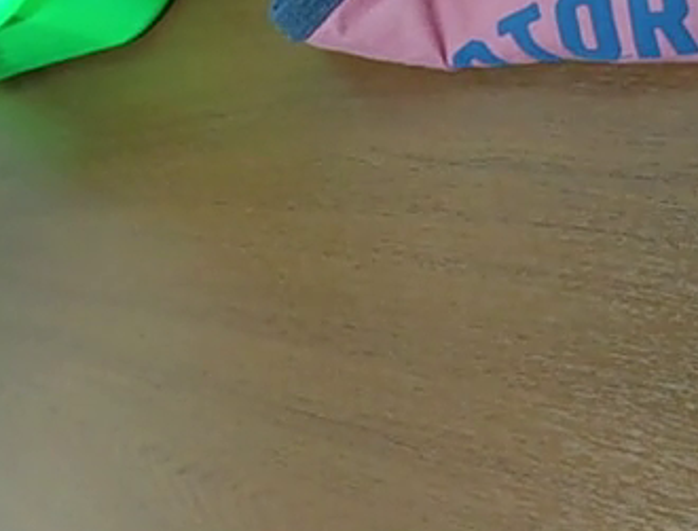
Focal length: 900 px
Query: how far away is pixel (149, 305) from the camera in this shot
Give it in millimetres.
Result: approximately 383 millimetres
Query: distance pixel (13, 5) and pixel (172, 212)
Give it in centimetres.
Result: approximately 14.3 centimetres
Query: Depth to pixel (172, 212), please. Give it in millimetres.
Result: approximately 396 millimetres
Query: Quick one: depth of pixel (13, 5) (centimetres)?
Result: approximately 40.8 centimetres
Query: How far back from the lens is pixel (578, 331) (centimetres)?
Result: approximately 25.0 centimetres
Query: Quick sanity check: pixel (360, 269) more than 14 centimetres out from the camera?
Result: yep
